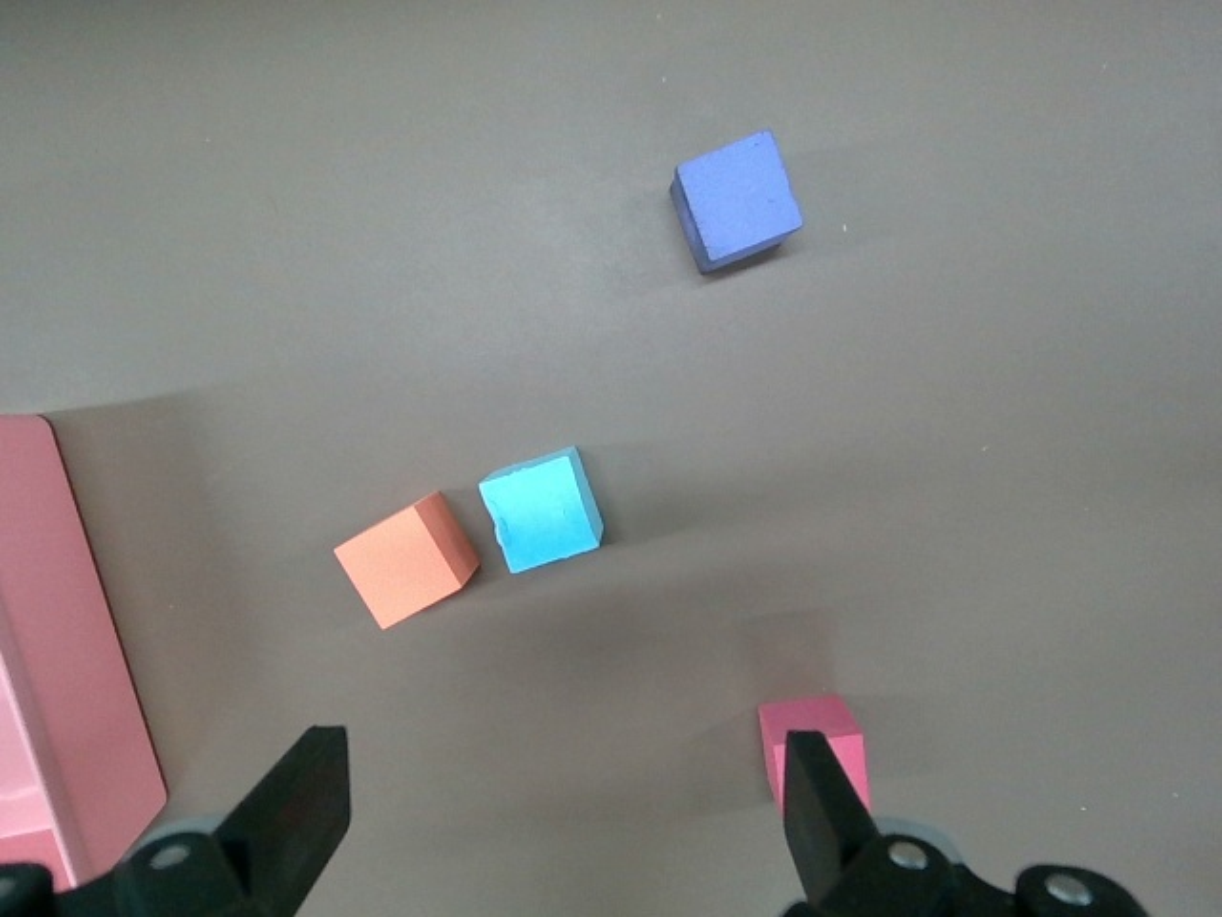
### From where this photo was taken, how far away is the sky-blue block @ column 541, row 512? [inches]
Estimated at 17.7 in.

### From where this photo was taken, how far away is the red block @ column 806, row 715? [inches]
Estimated at 20.0 in.

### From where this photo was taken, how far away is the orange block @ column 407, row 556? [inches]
Estimated at 18.0 in.

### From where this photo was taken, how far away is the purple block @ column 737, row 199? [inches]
Estimated at 16.8 in.

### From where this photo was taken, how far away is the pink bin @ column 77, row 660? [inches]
Estimated at 19.0 in.

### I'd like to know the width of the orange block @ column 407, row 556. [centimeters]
Best guess: 8.0 cm.

